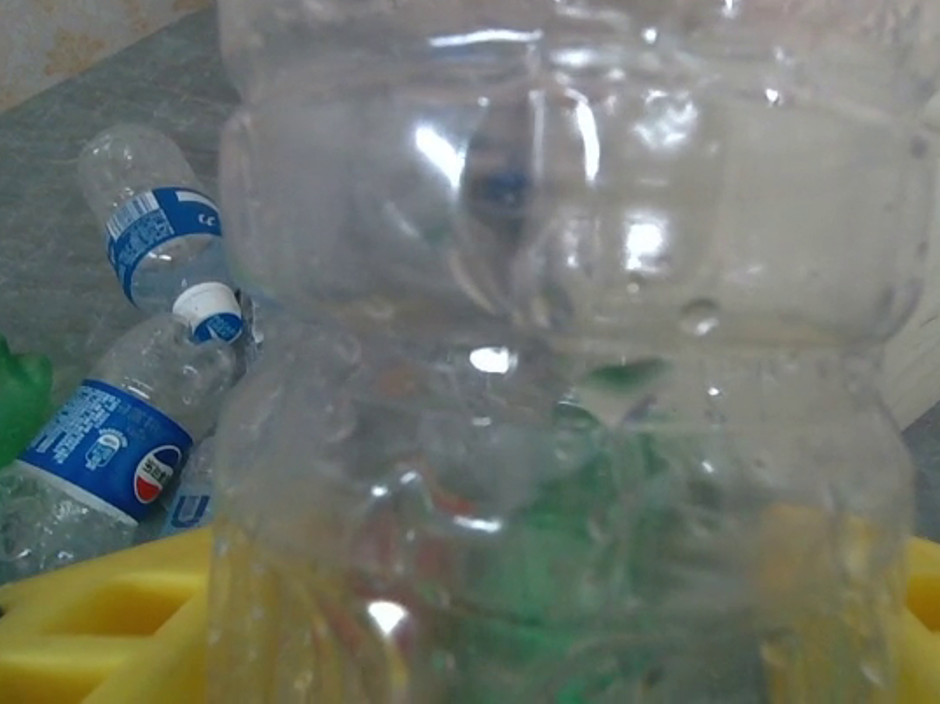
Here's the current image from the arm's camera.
(1) A tray lid slides in from the camera's right side. Which is hidden first: the white cap at (x=208, y=303) or the green bottle at (x=11, y=385)?
Solution: The white cap
(2) Would a right-to-left scan of this photo reach the white cap at (x=208, y=303) before the green bottle at (x=11, y=385)?
Solution: Yes
(3) Reading the photo as a north-up map, which of the white cap at (x=208, y=303) or the blue label at (x=107, y=442) would you reach first when walking in from its southern edge?
Solution: The blue label
(4) Would pulling the blue label at (x=107, y=442) to the left bring it closer to the centre of the photo?
Solution: No
